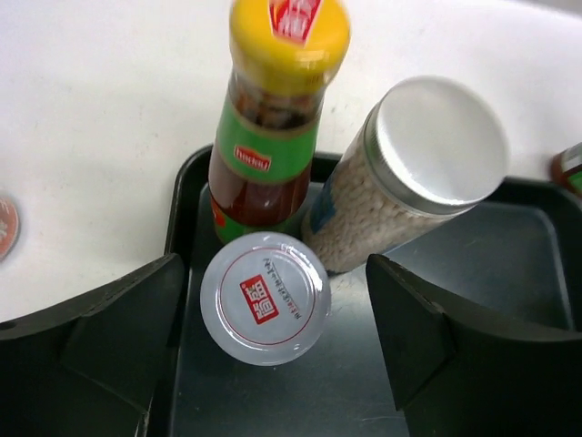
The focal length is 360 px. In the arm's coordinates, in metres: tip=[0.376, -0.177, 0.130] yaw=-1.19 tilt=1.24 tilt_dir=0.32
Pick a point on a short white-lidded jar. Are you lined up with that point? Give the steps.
Short white-lidded jar: at (265, 298)
Spot straight below the gripper: (266, 272)
Error right in the picture ≈ 0.000 m
Error up in the picture ≈ -0.012 m
Picture right, in the arm's axes = (cos(yaw), sin(yaw)) = (cos(-1.19), sin(-1.19)) = (0.372, -0.928)
Picture up, in the arm's axes = (-sin(yaw), cos(yaw)) = (0.928, 0.372)
Move = error right · picture right + error up · picture up = 0.000 · (0.372, -0.928) + (-0.012) · (0.928, 0.372) = (-0.011, -0.004) m
Goal = tip + move = (0.376, -0.177) + (-0.011, -0.004) = (0.365, -0.181) m
Length of the move = √((-0.011)² + (-0.004)²) = 0.012 m
Lined up (within 0.02 m)? 0.012 < 0.02, so yes
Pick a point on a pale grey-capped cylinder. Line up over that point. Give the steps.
Pale grey-capped cylinder: at (418, 173)
Spot straight below the gripper: (266, 272)
Error right in the picture ≈ 0.050 m
Error up in the picture ≈ 0.028 m
Picture right, in the arm's axes = (cos(yaw), sin(yaw)) = (cos(-1.19), sin(-1.19)) = (0.372, -0.928)
Picture up, in the arm's axes = (-sin(yaw), cos(yaw)) = (0.928, 0.372)
Move = error right · picture right + error up · picture up = 0.050 · (0.372, -0.928) + 0.028 · (0.928, 0.372) = (0.045, -0.036) m
Goal = tip + move = (0.376, -0.177) + (0.045, -0.036) = (0.421, -0.213) m
Length of the move = √(0.045² + (-0.036)²) = 0.058 m
Lined up to begin with (within 0.02 m)? 0.058 ≥ 0.02, so no
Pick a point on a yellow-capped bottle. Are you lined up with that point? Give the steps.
Yellow-capped bottle: at (273, 118)
Spot straight below the gripper: (266, 272)
Error right in the picture ≈ -0.008 m
Error up in the picture ≈ 0.034 m
Picture right, in the arm's axes = (cos(yaw), sin(yaw)) = (cos(-1.19), sin(-1.19)) = (0.372, -0.928)
Picture up, in the arm's axes = (-sin(yaw), cos(yaw)) = (0.928, 0.372)
Move = error right · picture right + error up · picture up = -0.008 · (0.372, -0.928) + 0.034 · (0.928, 0.372) = (0.029, 0.020) m
Goal = tip + move = (0.376, -0.177) + (0.029, 0.020) = (0.405, -0.157) m
Length of the move = √(0.029² + 0.020²) = 0.035 m
Lined up (within 0.02 m)? 0.035 ≥ 0.02, so no
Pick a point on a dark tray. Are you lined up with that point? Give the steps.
Dark tray: at (509, 255)
Spot straight below the gripper: (266, 272)
Error right in the picture ≈ 0.220 m
Error up in the picture ≈ 0.042 m
Picture right, in the arm's axes = (cos(yaw), sin(yaw)) = (cos(-1.19), sin(-1.19)) = (0.372, -0.928)
Picture up, in the arm's axes = (-sin(yaw), cos(yaw)) = (0.928, 0.372)
Move = error right · picture right + error up · picture up = 0.220 · (0.372, -0.928) + 0.042 · (0.928, 0.372) = (0.121, -0.189) m
Goal = tip + move = (0.376, -0.177) + (0.121, -0.189) = (0.497, -0.366) m
Length of the move = √(0.121² + (-0.189)²) = 0.224 m
Lined up (within 0.02 m)? 0.224 ≥ 0.02, so no
